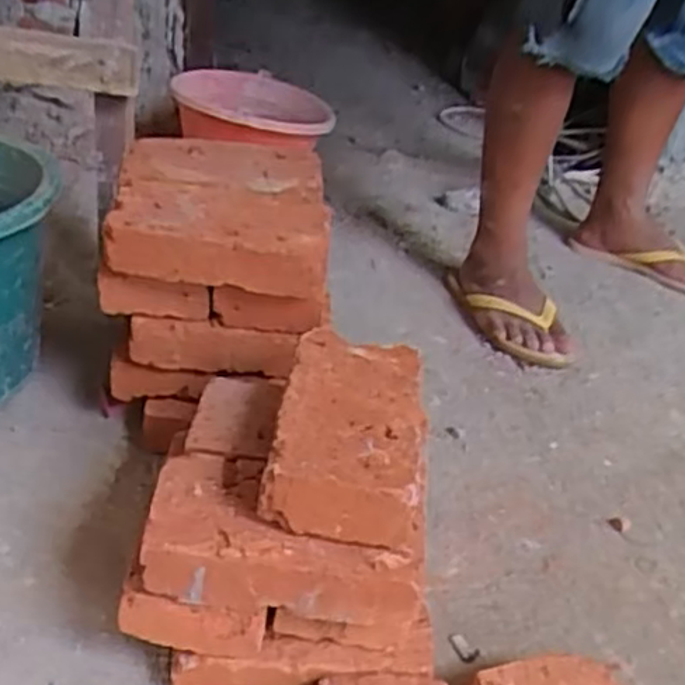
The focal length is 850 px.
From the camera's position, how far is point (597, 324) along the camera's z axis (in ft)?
3.62

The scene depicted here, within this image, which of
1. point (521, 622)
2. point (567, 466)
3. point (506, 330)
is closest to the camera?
point (521, 622)

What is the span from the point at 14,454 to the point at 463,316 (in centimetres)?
55.0

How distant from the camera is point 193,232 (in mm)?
707

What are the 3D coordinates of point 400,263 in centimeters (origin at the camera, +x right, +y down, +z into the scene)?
(8.1, -11.0, 119.4)

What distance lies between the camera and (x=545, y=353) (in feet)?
3.35

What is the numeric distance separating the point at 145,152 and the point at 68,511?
348 mm

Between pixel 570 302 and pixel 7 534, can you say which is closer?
pixel 7 534

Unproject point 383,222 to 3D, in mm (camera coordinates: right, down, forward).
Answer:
(61, -177, 1268)

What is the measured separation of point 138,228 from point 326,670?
1.240 ft

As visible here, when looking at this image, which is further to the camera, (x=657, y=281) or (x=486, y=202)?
(x=657, y=281)

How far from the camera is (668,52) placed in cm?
98.4

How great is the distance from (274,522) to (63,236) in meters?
0.73

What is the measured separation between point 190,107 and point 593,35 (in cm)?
64.8

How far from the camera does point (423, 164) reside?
1.41 meters

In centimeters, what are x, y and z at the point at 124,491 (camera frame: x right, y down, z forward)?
(-20.3, 13.9, 78.8)

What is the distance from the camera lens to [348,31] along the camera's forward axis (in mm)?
1854

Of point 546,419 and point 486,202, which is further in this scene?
point 486,202

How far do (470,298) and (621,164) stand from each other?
0.28 m

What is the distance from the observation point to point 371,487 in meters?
0.54

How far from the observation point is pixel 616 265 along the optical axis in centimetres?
120.6

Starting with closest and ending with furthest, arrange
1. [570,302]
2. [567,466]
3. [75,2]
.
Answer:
1. [567,466]
2. [570,302]
3. [75,2]

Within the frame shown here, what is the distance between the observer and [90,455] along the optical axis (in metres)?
0.83
